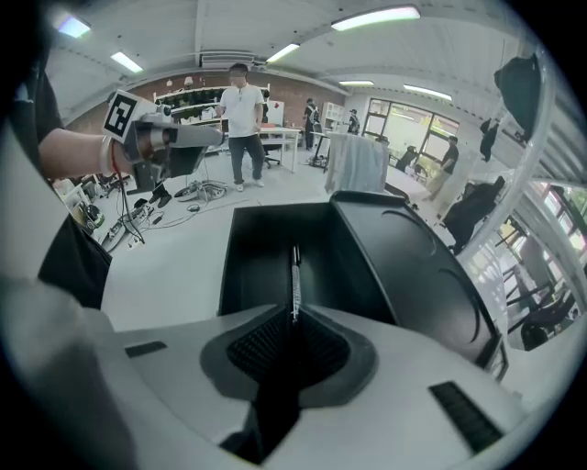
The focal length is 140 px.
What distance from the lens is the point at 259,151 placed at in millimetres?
1665

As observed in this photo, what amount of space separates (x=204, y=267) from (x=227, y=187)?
1205 mm

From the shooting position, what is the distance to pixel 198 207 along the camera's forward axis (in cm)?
151.4

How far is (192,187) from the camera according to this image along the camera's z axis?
1.546 metres

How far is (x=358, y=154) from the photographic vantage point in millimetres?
774

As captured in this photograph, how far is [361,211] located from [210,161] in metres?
3.948

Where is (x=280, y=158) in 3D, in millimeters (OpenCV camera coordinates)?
(-337, -1688, 2732)

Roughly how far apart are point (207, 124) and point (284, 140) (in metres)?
2.443

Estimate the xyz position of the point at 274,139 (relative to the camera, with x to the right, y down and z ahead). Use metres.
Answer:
(-0.409, -1.872, 2.338)

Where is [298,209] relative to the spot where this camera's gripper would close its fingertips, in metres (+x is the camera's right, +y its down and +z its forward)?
(0.011, -0.089, 0.076)

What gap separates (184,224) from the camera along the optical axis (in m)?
1.295

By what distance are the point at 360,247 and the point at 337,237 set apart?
47 millimetres

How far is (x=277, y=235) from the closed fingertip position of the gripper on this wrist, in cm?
11.1

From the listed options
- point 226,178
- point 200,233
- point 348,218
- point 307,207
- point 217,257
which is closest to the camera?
point 348,218

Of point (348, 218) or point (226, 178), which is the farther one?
point (226, 178)

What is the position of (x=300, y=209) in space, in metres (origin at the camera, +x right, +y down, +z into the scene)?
(0.006, -0.036, 0.183)

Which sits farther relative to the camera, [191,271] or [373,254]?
[191,271]

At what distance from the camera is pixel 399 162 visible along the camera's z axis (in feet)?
8.357

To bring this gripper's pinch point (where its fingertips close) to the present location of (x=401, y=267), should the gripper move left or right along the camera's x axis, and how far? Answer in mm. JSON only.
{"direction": "right", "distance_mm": 111}

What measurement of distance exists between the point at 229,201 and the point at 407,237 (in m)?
1.890

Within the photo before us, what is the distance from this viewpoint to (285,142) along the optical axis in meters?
2.378

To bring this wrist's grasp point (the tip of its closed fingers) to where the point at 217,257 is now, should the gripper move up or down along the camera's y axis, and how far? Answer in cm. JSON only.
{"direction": "down", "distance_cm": 12.6}

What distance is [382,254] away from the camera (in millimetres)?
124

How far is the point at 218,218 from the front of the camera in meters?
1.420

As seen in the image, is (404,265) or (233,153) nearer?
(404,265)

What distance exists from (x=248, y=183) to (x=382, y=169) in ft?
6.319

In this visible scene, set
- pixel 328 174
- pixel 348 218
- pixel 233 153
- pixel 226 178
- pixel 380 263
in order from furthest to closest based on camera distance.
pixel 226 178 > pixel 233 153 > pixel 328 174 > pixel 348 218 > pixel 380 263
